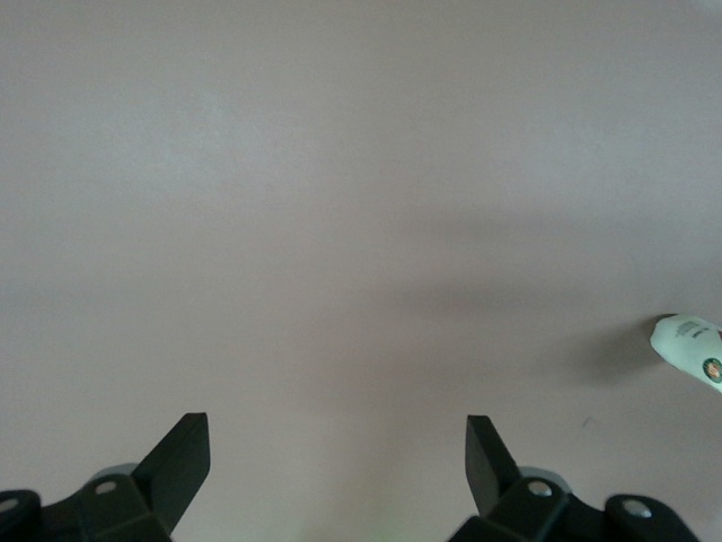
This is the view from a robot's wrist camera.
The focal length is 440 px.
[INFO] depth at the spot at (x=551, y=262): 0.61m.
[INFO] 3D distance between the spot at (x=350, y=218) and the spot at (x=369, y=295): 0.11m.
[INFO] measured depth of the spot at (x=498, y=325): 0.62m.
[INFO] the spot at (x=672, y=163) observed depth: 0.58m.
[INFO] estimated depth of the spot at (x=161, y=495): 0.12m.
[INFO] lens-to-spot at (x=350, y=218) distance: 0.58m.
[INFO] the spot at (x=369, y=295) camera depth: 0.61m.
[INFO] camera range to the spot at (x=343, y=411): 0.64m.
